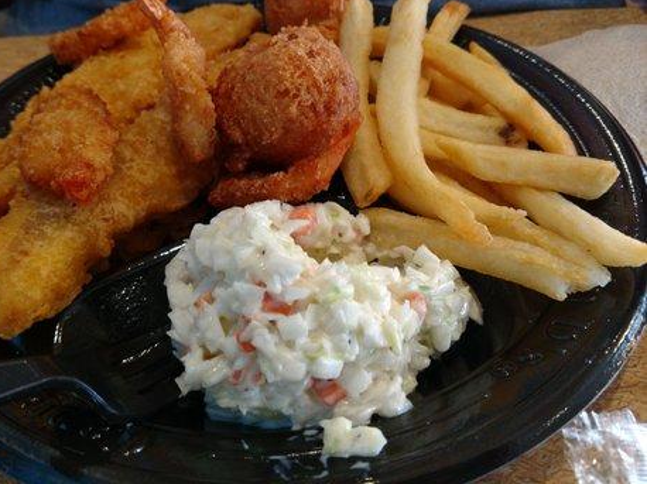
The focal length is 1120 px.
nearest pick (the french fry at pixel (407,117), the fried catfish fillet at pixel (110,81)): The french fry.
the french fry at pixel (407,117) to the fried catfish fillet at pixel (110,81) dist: 12 centimeters.
